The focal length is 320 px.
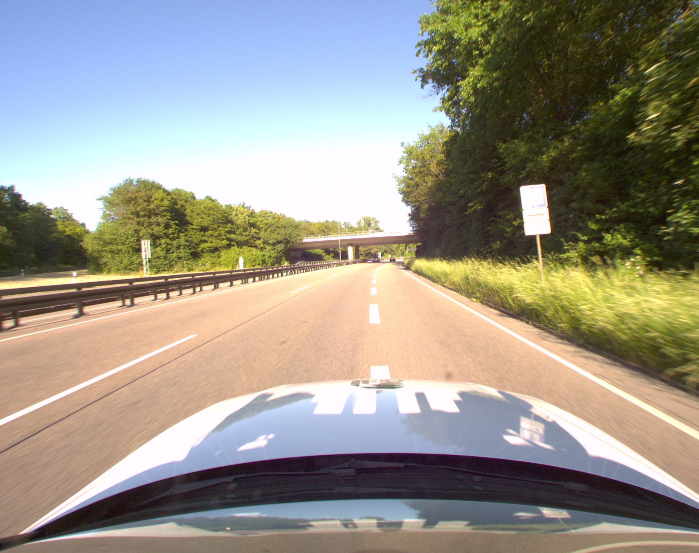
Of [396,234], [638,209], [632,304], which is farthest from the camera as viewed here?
[396,234]

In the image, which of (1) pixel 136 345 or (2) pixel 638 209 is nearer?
(1) pixel 136 345

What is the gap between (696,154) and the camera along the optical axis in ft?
21.8

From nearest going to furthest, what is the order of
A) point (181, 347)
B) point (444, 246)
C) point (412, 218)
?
point (181, 347) < point (444, 246) < point (412, 218)

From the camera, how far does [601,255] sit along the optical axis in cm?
939

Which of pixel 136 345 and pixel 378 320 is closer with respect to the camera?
pixel 136 345

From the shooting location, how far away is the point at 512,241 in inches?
653

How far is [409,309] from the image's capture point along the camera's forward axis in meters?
9.33

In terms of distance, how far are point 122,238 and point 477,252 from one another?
56033mm

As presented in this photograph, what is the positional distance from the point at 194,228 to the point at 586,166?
74.0 m

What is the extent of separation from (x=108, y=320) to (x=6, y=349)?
2.53 m

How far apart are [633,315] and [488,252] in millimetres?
16085

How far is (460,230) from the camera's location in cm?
2759

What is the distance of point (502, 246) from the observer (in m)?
16.8

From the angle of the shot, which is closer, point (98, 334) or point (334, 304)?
point (98, 334)

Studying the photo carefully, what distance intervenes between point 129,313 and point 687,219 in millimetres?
14084

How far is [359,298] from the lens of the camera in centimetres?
1215

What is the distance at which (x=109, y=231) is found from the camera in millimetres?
55642

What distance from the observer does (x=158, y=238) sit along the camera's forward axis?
66.6 meters

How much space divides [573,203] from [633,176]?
1.59 meters

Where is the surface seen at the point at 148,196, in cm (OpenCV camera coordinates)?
(-3594, -1426, 6035)

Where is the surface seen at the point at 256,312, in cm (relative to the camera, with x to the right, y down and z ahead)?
(-255, 98, 936)

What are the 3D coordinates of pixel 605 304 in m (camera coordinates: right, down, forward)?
(4.30, 0.47, 5.13)
